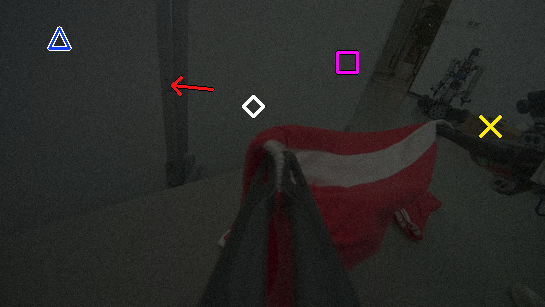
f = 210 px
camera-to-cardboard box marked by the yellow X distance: 224.8 centimeters.
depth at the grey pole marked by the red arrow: 56.1 centimeters.
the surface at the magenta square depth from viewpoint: 95.9 centimeters.
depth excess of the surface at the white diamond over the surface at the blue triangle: 39.4 centimeters.
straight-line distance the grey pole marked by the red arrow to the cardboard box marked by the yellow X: 319.7 centimeters.
